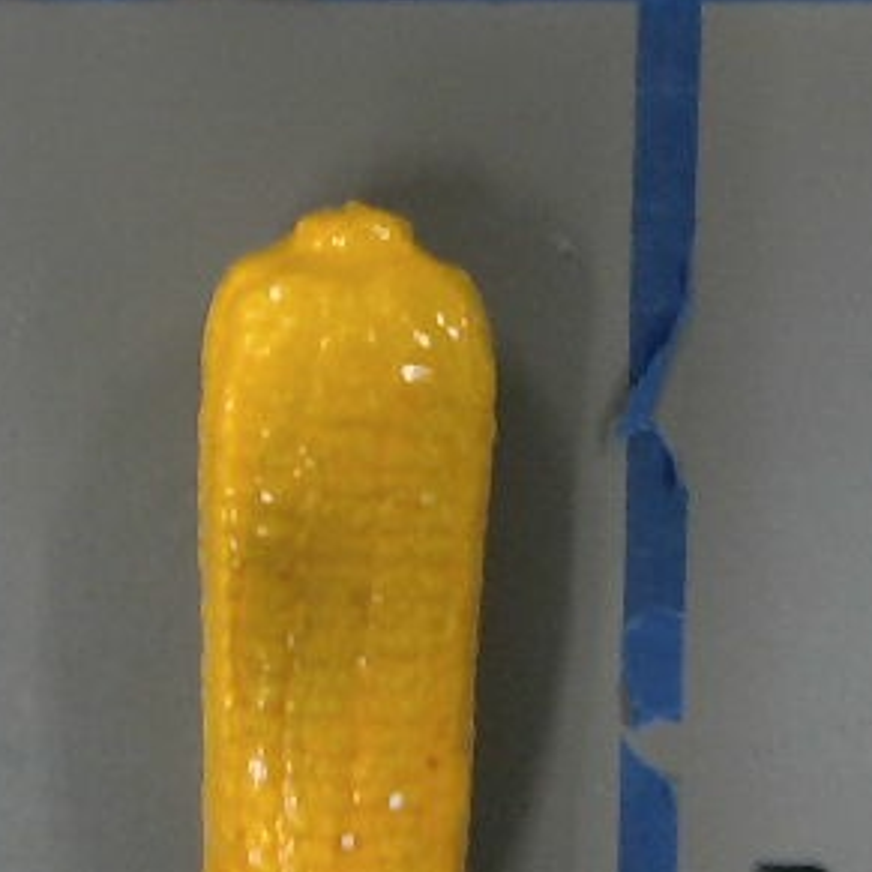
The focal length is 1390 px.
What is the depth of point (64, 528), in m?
0.22
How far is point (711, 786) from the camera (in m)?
0.22
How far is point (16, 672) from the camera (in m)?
0.22
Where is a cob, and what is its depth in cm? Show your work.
Position in the image: (346, 711)
Endpoints: (202, 668), (474, 668)
Size in pixels = 474 − 202 = 272 px
Physical size ≈ 3.7 cm
Depth = focal length × physical size / size in pixels = 1390 × 3.7 / 272 = 18.9 cm
